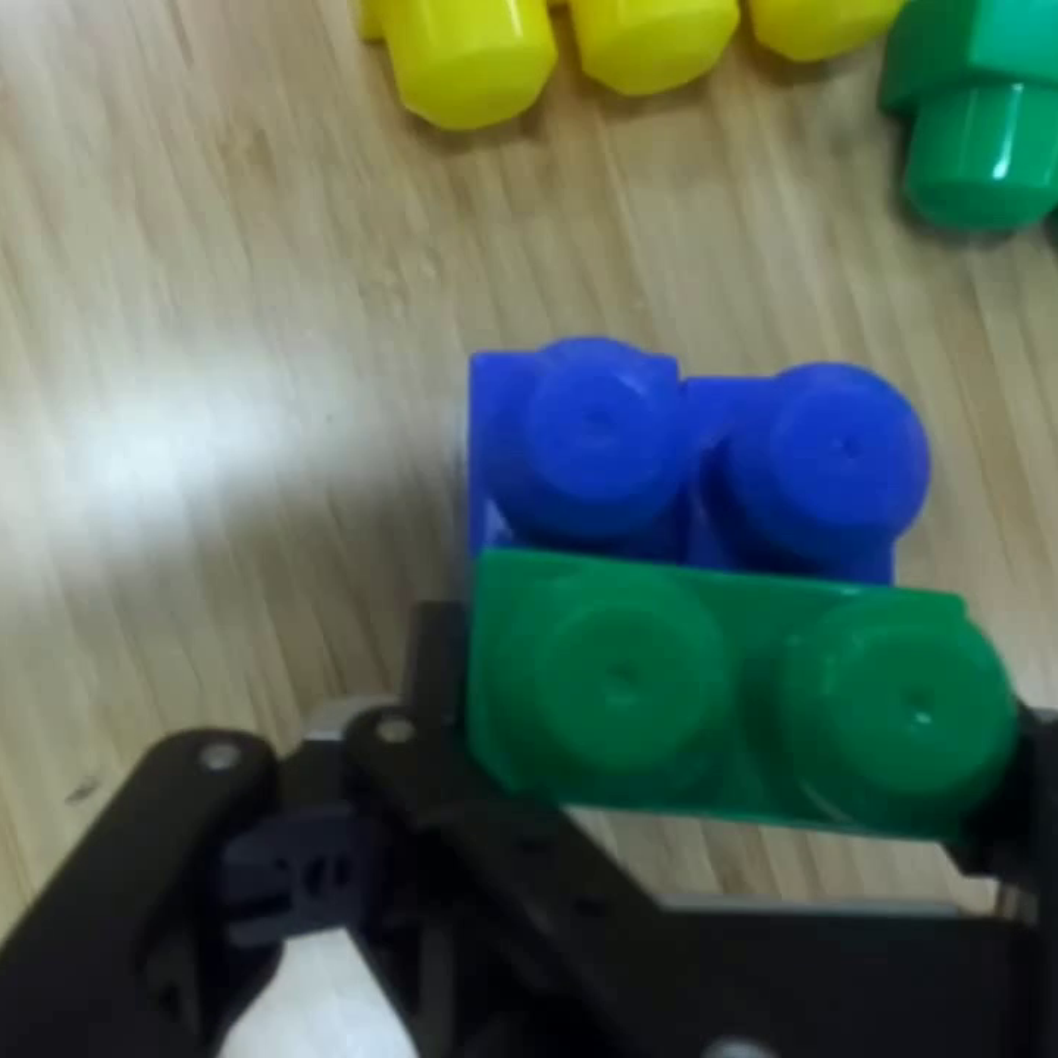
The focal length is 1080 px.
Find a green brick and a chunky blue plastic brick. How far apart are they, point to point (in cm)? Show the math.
Green brick: pixel (686, 692), depth ≈ 12.1 cm
Chunky blue plastic brick: pixel (758, 475), depth ≈ 14.1 cm
Gap across the image ≈ 2.9 cm
Depth gap = 14.1 − 12.1 = 2.0 cm
Straight-line distance = √(gap across the image² + depth gap²) = √(2.9² + 2.0²) = 3.5 cm
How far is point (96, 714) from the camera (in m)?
0.191
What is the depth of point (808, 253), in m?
0.203
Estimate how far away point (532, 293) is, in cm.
19.7
